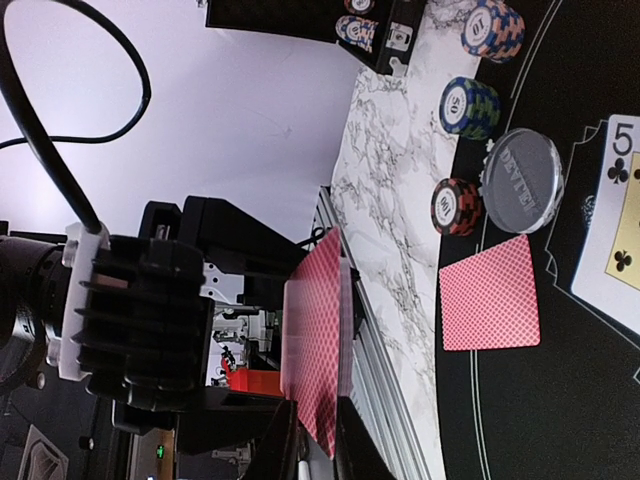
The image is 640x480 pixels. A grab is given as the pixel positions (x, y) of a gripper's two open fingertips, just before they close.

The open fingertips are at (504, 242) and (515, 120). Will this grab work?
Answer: Yes

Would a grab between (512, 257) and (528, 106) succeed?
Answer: Yes

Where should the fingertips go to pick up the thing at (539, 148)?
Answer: [[509, 249], [534, 112]]

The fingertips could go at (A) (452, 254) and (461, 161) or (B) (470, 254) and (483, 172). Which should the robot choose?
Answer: A

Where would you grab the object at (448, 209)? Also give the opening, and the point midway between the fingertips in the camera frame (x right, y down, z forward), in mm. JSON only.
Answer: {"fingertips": [[456, 250], [465, 166]], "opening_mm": 61, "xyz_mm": [106, -21, 229]}

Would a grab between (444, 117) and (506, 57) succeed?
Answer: No

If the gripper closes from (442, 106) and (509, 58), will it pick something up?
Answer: No

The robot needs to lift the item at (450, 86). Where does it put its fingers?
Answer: [[464, 70], [483, 166]]

